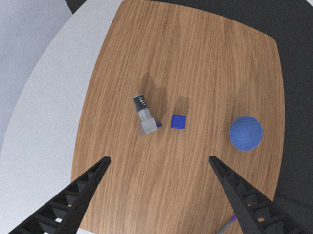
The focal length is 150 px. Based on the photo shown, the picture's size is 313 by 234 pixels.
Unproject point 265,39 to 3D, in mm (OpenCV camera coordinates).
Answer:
(270, -193, 281)

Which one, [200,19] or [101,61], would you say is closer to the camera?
[101,61]

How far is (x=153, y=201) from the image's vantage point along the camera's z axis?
22.2 centimetres

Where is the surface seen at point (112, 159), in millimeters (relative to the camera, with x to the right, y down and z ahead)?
(-69, 67, 230)

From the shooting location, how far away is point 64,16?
41.3 centimetres

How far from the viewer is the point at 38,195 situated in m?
0.212

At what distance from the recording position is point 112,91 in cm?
24.6

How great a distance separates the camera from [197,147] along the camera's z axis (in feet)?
0.780

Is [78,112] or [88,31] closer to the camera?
[78,112]

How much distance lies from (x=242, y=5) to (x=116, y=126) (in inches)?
83.29

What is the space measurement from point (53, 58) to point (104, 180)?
0.851 ft

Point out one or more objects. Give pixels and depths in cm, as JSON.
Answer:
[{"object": "bolt", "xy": [145, 116], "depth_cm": 21.6}, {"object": "block", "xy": [178, 122], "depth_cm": 22.3}, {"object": "ball", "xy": [246, 133], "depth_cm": 19.1}]

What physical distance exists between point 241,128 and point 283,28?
2342 mm

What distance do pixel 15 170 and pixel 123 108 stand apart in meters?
0.280

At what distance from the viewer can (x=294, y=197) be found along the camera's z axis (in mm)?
1023

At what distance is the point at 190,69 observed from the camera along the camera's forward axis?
0.844ft

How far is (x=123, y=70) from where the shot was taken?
0.252m

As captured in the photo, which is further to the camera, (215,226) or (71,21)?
(71,21)
